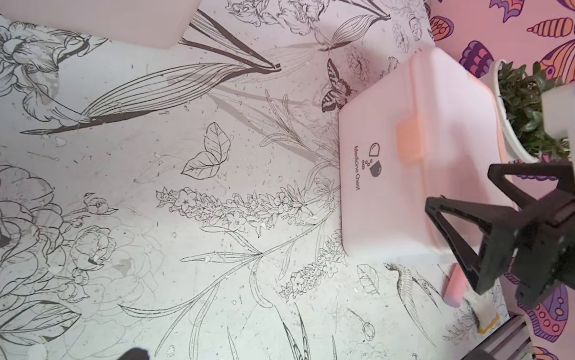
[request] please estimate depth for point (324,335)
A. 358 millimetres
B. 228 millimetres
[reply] A
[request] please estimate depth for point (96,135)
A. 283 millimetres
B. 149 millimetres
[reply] A
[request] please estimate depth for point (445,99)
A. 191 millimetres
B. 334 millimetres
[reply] B
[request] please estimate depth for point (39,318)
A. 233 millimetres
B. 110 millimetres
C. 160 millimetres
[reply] A
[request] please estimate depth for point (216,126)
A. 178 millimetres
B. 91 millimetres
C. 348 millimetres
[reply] C
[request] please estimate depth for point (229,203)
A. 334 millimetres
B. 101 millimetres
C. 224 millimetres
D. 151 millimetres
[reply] A
